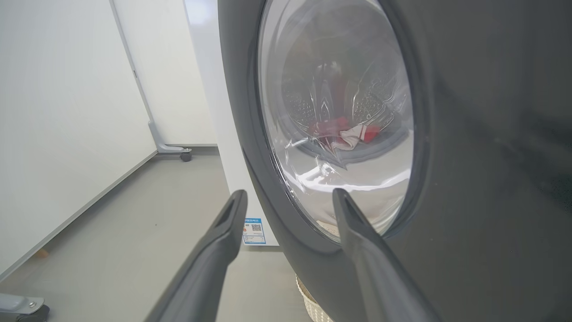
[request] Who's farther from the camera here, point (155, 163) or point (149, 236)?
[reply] point (155, 163)
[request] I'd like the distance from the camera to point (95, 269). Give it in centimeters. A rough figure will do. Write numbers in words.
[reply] sixty-two centimetres
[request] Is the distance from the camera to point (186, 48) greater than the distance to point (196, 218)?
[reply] yes
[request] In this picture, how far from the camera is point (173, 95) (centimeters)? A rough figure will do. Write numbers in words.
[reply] one hundred three centimetres
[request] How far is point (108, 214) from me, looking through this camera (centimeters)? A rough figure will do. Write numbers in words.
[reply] eighty-five centimetres
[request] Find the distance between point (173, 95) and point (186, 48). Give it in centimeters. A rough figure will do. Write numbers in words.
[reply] twenty-three centimetres
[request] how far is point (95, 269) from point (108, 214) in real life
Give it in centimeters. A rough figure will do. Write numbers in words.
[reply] twenty-eight centimetres
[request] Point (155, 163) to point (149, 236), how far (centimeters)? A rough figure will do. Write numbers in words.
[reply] sixty-one centimetres
